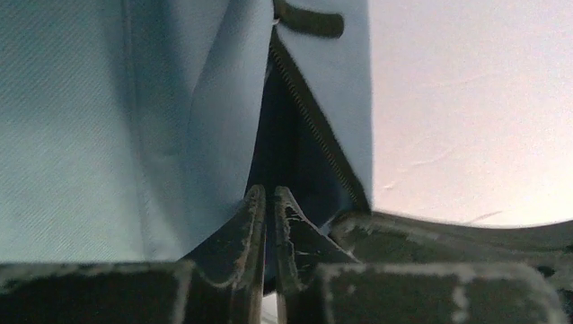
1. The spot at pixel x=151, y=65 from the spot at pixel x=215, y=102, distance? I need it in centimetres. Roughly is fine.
3
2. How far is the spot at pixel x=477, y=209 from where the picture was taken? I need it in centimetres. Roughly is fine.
54
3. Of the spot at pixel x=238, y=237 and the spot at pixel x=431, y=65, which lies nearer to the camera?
spot at pixel x=238, y=237
